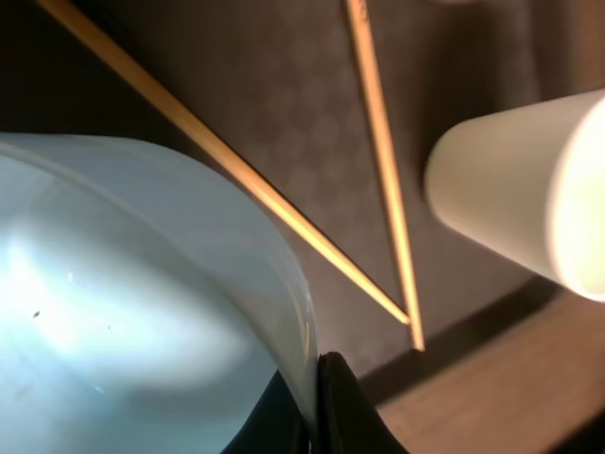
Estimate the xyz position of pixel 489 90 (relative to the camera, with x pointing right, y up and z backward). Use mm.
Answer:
(99, 72, -214)

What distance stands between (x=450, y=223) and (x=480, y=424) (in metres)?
0.149

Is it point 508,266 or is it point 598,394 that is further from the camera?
point 598,394

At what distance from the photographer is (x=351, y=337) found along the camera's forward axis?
0.214 m

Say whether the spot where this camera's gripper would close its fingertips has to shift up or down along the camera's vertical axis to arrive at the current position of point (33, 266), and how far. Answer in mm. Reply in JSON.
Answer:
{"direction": "up", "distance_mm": 22}

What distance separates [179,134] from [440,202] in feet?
0.413

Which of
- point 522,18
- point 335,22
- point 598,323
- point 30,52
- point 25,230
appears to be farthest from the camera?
point 598,323

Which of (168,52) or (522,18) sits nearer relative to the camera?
(168,52)

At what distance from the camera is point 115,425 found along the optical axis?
13.6 cm

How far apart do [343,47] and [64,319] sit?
154 mm

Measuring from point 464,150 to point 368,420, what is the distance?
0.487 ft

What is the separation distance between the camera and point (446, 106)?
20.6cm

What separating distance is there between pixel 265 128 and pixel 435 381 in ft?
0.580

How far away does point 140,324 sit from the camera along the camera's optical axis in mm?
137

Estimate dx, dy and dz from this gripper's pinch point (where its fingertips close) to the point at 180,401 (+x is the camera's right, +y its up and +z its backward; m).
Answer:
(-0.042, -0.025, -0.044)

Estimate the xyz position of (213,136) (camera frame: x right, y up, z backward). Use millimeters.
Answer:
(-37, 37, -170)

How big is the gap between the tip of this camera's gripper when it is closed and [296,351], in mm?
17

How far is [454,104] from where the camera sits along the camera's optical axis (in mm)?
207

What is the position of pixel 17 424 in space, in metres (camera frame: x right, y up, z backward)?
(-0.087, -0.060, -0.125)

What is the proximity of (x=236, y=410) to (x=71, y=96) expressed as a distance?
0.415 ft

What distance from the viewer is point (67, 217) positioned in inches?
4.81

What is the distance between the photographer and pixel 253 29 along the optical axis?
0.168 meters

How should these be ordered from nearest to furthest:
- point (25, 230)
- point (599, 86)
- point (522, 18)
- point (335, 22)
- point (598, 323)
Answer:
point (25, 230) → point (335, 22) → point (522, 18) → point (599, 86) → point (598, 323)

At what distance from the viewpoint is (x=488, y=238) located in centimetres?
17.3

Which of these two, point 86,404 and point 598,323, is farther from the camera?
point 598,323

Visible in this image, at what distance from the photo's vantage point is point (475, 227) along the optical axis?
0.579 ft

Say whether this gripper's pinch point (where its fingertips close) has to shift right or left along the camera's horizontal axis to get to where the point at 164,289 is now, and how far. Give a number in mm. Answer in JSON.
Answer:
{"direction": "left", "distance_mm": 45}
